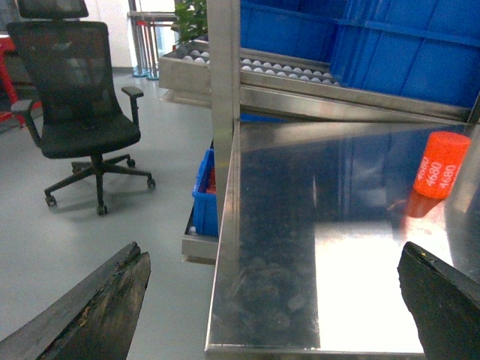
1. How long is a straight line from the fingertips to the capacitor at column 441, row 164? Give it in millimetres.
399
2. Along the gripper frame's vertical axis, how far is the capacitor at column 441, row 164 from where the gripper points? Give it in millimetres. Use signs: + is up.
-110
